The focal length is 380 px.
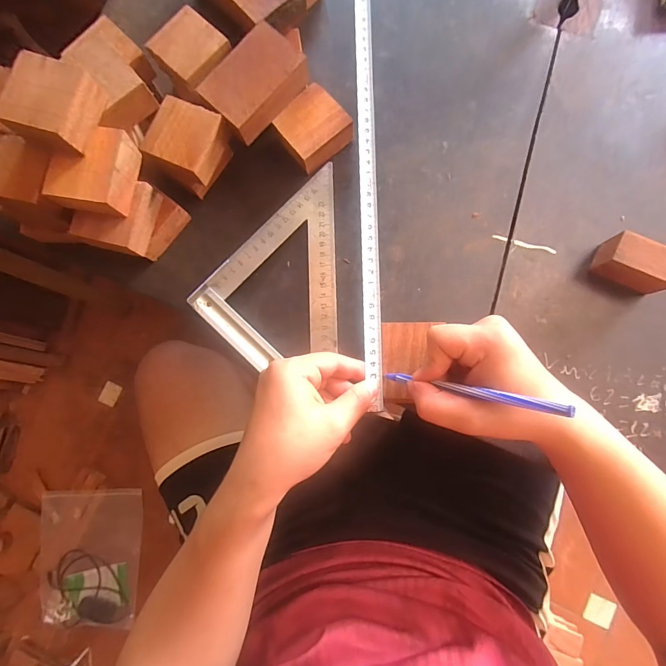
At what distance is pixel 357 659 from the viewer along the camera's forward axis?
30.8 centimetres

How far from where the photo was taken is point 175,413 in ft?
1.840

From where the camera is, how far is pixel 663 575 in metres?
0.271

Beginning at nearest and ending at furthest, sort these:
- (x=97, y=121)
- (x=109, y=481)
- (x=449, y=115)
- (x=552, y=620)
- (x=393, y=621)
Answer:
(x=97, y=121), (x=393, y=621), (x=449, y=115), (x=552, y=620), (x=109, y=481)

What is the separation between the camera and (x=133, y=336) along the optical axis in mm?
1248

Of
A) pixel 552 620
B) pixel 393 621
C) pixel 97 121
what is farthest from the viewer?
pixel 552 620

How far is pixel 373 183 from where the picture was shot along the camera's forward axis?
33.6 centimetres

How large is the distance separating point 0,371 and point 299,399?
1339mm

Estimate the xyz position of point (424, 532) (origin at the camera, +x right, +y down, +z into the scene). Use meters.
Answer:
(0.111, 0.241, 0.454)

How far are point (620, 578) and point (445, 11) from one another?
0.540 m

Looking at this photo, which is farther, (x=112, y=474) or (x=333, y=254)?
(x=112, y=474)

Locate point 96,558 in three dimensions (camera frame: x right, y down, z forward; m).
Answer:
(-0.738, 0.702, 1.175)

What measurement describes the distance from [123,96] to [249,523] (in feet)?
1.121

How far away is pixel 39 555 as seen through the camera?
114.2 centimetres

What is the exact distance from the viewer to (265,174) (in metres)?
0.387

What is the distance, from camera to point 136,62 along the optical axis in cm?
34.1

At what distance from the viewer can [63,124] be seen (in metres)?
0.272

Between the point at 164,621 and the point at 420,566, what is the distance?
0.237m

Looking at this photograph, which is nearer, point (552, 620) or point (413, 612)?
point (413, 612)

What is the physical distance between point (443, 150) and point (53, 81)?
326 millimetres

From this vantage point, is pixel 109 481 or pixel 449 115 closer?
pixel 449 115

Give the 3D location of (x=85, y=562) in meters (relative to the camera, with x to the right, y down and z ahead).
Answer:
(-0.773, 0.718, 1.177)

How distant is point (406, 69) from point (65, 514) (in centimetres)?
145.2
